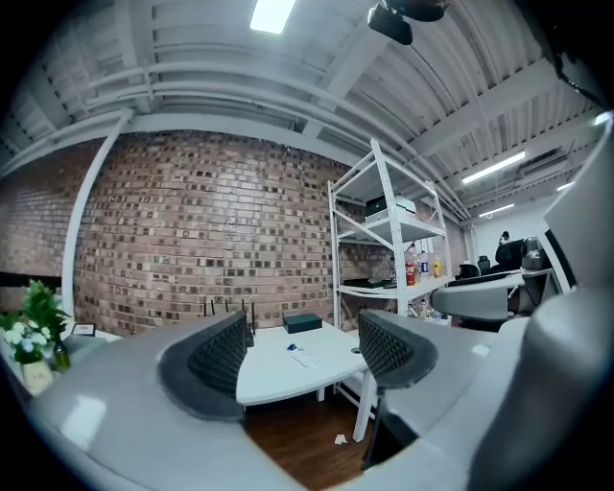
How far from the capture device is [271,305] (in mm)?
950

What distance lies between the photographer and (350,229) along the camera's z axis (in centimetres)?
138.7

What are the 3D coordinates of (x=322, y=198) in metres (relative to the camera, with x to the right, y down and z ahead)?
(0.159, -0.423, 1.327)

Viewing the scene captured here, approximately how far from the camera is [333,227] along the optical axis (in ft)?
4.044

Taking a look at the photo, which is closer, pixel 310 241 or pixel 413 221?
pixel 413 221

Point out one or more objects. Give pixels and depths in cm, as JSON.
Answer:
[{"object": "bottle", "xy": [301, 352], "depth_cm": 59.2}]

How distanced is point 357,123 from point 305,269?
1817 millimetres

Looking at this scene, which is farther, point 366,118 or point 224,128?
point 366,118

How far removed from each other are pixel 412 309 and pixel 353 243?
36.89 inches

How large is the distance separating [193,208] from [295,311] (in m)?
1.042

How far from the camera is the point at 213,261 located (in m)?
0.854

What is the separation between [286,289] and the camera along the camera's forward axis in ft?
3.345

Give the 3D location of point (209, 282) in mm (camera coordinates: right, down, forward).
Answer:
(-622, 258, 818)

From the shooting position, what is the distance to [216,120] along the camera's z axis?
1.011 m

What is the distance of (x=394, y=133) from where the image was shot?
1.253 m

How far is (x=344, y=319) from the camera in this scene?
115.9 centimetres

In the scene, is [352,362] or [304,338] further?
[304,338]

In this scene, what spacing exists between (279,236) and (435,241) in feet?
9.736
